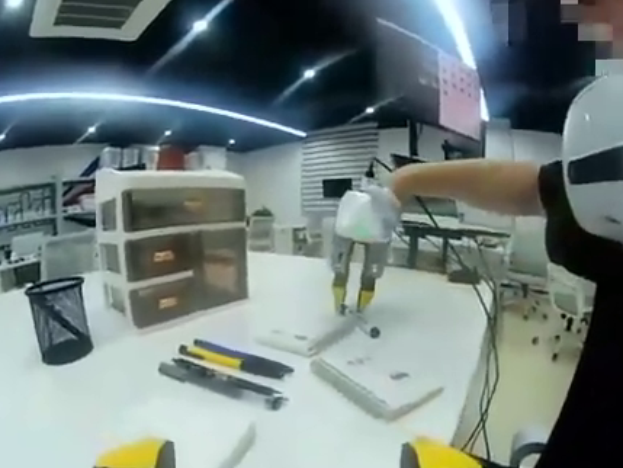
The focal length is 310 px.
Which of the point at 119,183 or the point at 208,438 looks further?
the point at 119,183

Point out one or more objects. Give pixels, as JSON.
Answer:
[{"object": "mesh pen cup", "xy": [60, 320]}]

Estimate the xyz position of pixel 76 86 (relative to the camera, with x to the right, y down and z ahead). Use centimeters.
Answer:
(-269.4, -199.8, 258.0)

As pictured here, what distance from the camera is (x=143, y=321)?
14.63 inches

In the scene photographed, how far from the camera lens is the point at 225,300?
49.9cm

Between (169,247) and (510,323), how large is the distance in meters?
3.308

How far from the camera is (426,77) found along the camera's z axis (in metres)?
0.953

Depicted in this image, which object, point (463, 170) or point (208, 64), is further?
point (208, 64)

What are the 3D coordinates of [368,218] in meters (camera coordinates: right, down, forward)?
(0.072, -0.021, 0.390)

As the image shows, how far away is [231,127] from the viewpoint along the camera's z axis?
5415 millimetres

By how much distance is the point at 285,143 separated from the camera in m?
5.951

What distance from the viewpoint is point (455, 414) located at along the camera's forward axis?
0.676 ft

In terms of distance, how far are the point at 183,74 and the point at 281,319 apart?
3.830m

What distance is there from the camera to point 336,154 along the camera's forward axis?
18.264ft

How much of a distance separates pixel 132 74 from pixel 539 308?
5659mm

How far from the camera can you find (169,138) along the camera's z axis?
5303 mm

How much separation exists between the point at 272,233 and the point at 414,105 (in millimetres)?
3626

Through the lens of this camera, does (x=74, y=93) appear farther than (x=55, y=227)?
No
